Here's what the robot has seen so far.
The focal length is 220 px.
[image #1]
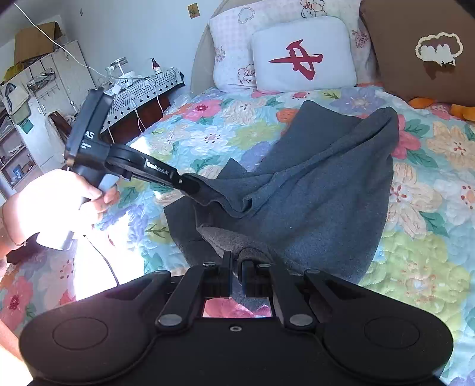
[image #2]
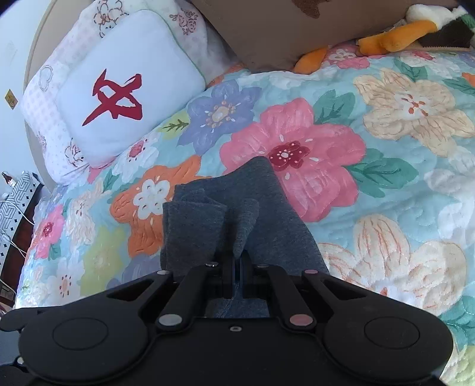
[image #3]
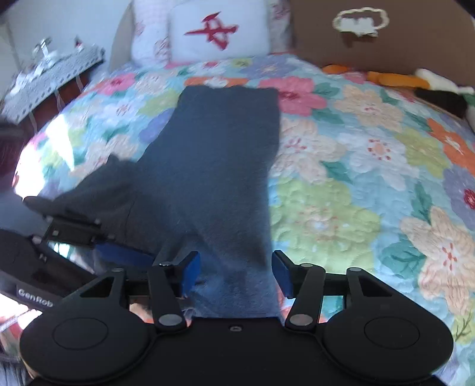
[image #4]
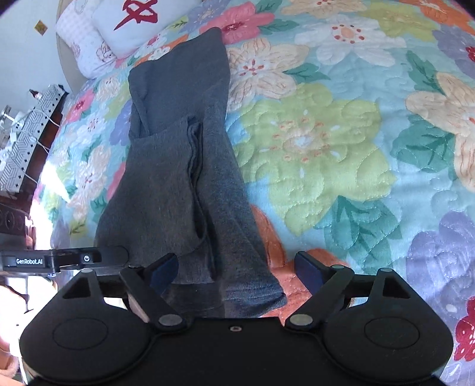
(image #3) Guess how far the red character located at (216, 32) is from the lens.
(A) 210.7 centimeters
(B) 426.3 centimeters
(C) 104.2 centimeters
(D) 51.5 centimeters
(D)
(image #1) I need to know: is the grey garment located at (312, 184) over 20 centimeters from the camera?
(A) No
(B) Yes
(B)
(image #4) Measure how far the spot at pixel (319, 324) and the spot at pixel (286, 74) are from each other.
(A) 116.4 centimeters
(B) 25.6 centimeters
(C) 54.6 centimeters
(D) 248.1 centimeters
(B)
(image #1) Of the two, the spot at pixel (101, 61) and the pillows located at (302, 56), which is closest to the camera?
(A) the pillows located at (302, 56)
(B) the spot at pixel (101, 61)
(A)
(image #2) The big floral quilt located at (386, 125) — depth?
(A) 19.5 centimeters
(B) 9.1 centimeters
(A)
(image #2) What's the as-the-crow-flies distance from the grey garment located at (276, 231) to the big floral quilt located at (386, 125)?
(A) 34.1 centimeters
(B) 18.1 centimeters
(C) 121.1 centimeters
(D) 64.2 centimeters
(B)
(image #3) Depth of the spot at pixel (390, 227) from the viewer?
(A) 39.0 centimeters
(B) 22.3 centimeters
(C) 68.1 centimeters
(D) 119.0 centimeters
(B)
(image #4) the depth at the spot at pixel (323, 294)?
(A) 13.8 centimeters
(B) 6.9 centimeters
(B)
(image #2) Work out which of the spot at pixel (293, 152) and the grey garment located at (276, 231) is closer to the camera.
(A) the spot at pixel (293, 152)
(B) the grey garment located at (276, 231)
(B)
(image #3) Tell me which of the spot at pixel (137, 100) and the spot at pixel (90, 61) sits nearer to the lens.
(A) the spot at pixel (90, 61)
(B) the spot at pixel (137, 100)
(B)
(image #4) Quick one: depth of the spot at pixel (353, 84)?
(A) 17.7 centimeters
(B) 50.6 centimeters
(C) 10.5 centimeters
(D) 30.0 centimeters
(A)
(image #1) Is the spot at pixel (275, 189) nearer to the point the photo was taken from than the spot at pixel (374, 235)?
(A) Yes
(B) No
(B)
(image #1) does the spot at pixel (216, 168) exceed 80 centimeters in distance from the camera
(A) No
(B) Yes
(A)
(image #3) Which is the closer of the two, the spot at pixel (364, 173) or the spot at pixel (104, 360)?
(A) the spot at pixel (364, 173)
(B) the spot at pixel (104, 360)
(B)
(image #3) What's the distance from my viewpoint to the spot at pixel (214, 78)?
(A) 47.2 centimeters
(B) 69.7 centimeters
(A)
